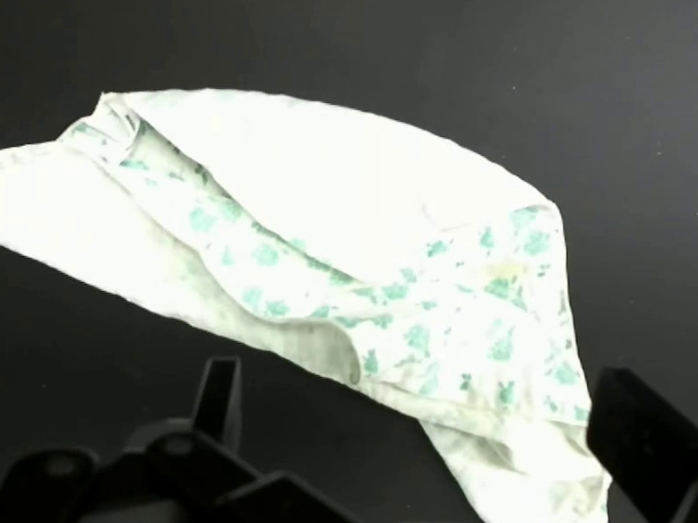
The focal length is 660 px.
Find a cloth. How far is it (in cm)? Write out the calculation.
Position in the image: (294, 223)
Endpoints: (269, 350), (399, 122)
Size in the image = √((399 − 269)² + (350 − 122)²) = 262 px
Real size ≈ 12.9 cm
Distance from the camera = focal length × real size ÷ size in the image = 660 × 12.9 ÷ 262 = 32.5 cm
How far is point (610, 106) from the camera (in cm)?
31.0
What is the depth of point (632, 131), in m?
0.312
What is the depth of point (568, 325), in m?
0.330
